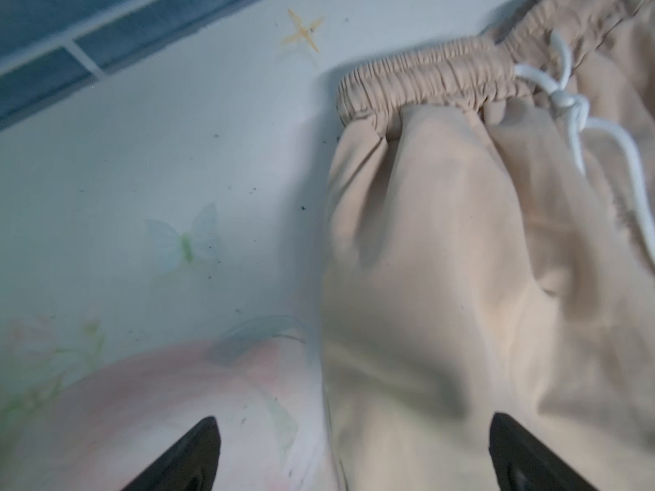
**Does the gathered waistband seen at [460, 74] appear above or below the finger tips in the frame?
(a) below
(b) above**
b

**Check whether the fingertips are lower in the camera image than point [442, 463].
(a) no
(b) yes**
a

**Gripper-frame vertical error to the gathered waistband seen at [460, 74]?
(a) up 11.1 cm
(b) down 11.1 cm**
a

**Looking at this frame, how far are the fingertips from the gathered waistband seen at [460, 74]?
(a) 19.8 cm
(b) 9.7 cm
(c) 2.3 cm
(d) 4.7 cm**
a

